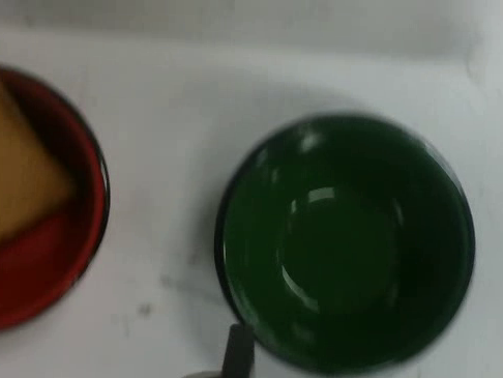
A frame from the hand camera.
Q1. in the photo, does the green bowl at (345, 240) have to go down or up to get to the bread at (9, 183)?
A1. up

Q2. Which direction must the red bowl at (28, 272) be moved, horizontally, to be centred in the photograph?
A2. right

Q3. Relative to the green bowl at (345, 240), is the bread at (9, 183) on the left or the right in the image?
A3. left

Q4. Starting from the red bowl at (28, 272), which way in the image do you go to reach the bread at (9, 183): up or down?
A4. up

Q5. Considering the gripper fingers open to 33 centimeters, is the green bowl at (345, 240) too wide to fit between them? Answer yes or no.
A5. no

